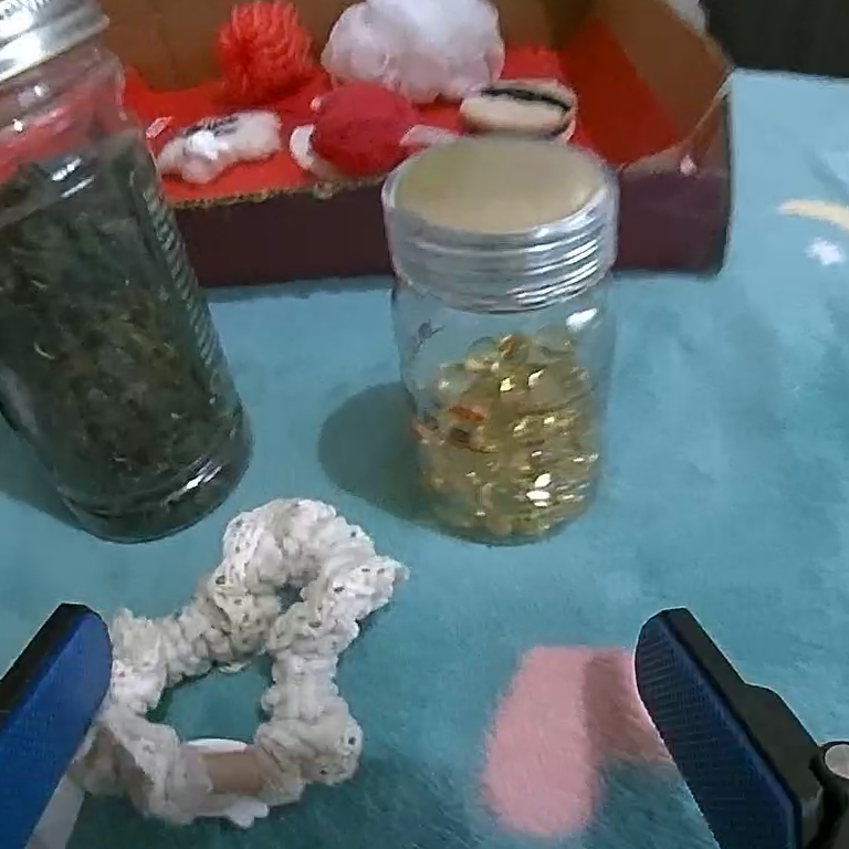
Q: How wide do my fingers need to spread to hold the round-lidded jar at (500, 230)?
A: 4 centimeters
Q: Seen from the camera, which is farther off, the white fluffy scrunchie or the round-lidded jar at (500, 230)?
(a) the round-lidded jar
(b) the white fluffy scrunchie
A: (b)
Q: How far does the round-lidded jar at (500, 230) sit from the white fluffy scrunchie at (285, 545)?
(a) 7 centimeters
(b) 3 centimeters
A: (a)
